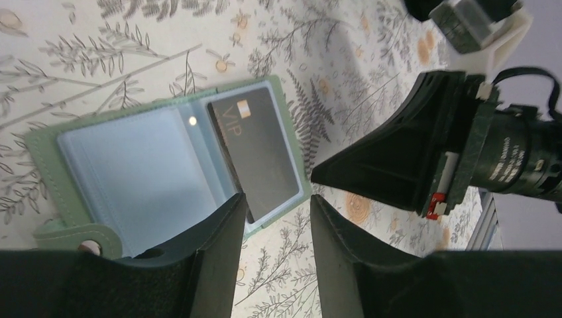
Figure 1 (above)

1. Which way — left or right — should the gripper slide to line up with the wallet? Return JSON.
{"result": "left"}
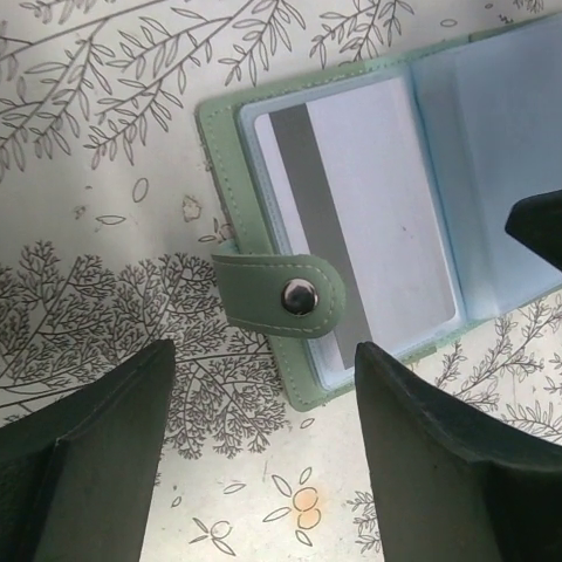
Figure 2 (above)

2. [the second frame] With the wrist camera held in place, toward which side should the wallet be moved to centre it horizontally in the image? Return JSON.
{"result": "left"}
